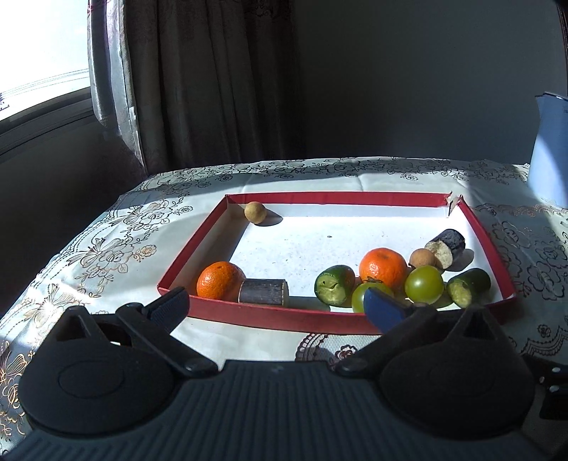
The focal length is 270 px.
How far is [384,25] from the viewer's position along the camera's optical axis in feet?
2.82

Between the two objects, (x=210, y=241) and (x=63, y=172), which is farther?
(x=63, y=172)

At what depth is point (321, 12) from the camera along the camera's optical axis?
3.039 feet

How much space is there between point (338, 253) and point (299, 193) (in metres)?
0.10

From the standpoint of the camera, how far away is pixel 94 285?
0.26 metres

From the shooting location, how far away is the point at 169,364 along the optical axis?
6.1 cm

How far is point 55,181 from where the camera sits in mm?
547

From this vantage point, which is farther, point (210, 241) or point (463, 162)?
point (463, 162)

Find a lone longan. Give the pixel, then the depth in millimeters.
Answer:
(255, 211), 336 millimeters

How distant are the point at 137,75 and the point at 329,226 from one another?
59.8cm

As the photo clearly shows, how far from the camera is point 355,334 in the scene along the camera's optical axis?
0.618 ft

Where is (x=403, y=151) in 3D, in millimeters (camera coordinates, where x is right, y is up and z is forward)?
(599, 343, 1114)

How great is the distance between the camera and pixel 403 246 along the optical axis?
274 mm

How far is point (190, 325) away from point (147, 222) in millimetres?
241

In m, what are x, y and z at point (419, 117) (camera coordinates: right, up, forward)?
(0.654, 0.490, 1.012)

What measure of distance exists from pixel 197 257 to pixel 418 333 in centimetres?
24.4

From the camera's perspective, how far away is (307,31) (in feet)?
3.27

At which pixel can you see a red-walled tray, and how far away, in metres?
(269,315), 0.190 metres

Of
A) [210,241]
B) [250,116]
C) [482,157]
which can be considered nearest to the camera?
[210,241]
